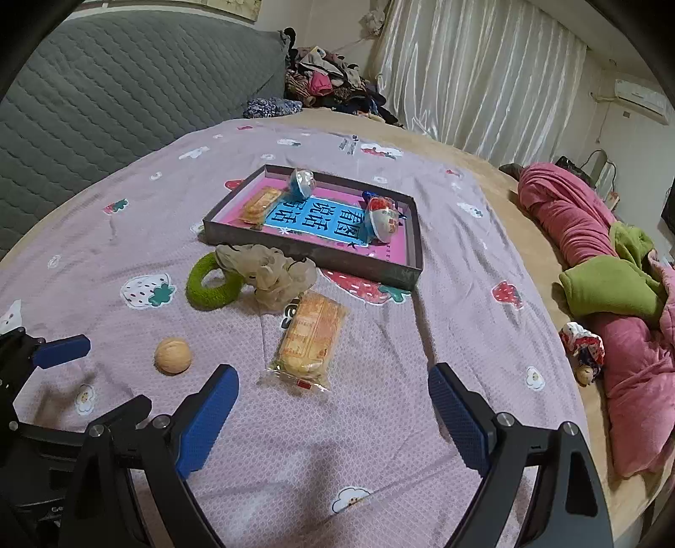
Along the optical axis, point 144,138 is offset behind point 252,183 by 0.099 m.
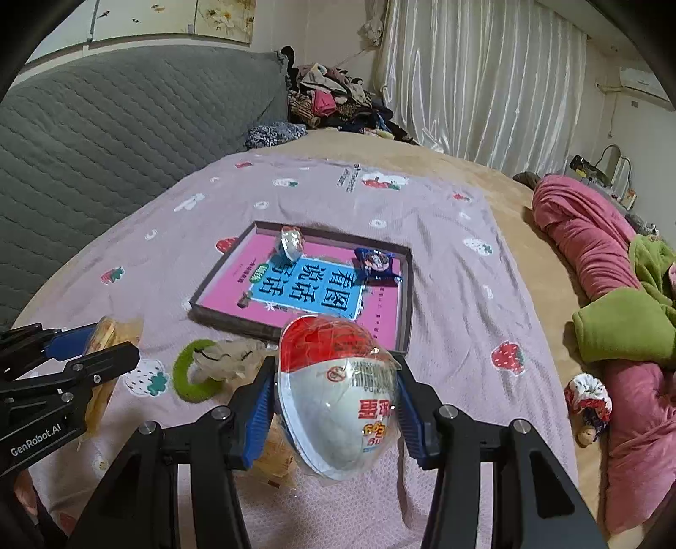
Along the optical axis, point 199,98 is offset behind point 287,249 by 0.293 m.
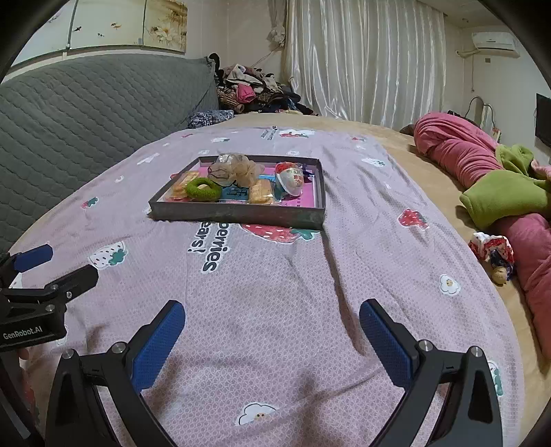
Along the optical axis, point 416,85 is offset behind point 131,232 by 1.404 m.
